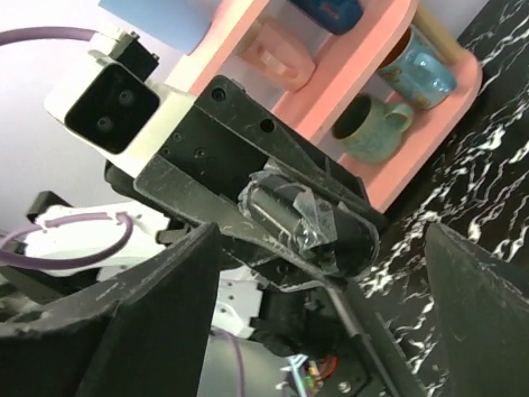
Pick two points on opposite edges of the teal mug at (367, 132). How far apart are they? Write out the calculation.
True span ~ 9.6 cm
Endpoints: (355, 157), (384, 102)
Apparent span = sqrt((384 - 355)**2 + (157 - 102)**2) = 62 px
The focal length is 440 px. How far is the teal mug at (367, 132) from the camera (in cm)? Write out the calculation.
Distance = focal length * true span / apparent span = 440 * 9.6 / 62 = 68.1 cm
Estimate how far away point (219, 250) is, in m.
0.144
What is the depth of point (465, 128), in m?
0.669
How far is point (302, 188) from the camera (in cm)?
17.5
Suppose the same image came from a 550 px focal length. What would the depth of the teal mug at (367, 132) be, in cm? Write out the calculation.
Distance = focal length * true span / apparent span = 550 * 9.6 / 62 = 85.2 cm
